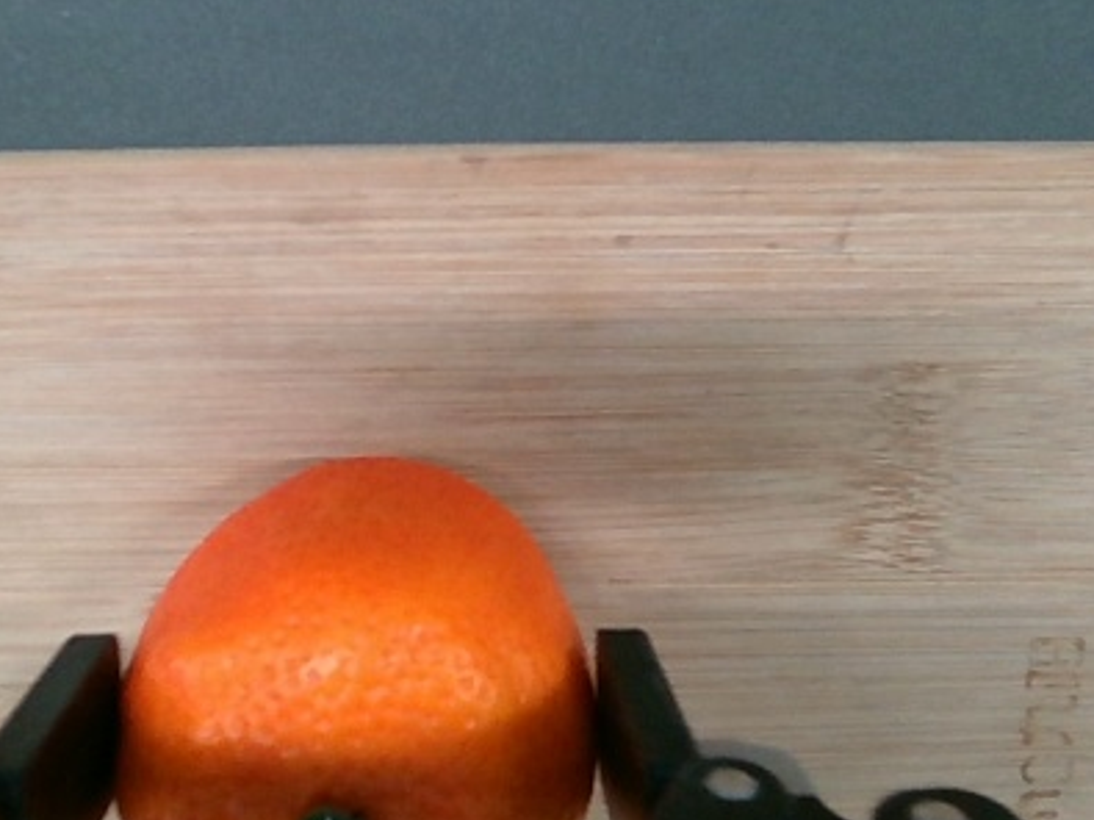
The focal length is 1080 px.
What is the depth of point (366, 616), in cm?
13.1
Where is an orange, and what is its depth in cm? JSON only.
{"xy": [355, 760], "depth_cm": 12.5}
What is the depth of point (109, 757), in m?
0.149
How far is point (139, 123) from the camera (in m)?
0.178
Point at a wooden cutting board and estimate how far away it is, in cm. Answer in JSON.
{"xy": [859, 422], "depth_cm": 17.7}
